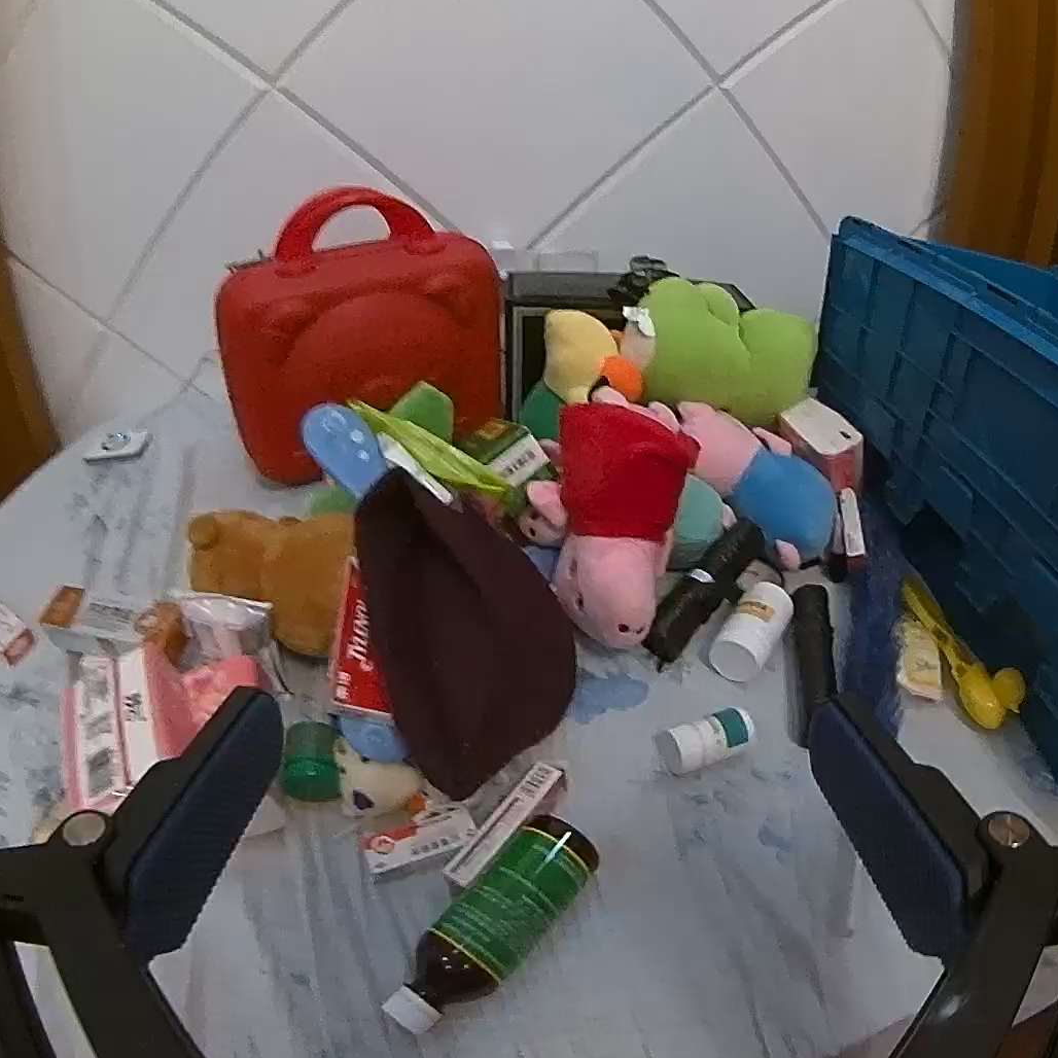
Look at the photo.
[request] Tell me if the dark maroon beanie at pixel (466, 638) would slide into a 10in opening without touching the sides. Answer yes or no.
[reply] Yes.
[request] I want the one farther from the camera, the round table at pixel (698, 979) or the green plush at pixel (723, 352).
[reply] The green plush.
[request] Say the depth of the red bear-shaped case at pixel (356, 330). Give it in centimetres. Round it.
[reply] 58cm.
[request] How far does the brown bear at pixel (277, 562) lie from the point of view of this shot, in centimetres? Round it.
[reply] 41cm.
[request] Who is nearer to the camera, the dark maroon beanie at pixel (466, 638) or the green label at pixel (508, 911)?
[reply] The green label.
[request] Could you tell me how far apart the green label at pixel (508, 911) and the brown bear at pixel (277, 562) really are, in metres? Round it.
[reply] 0.27m.
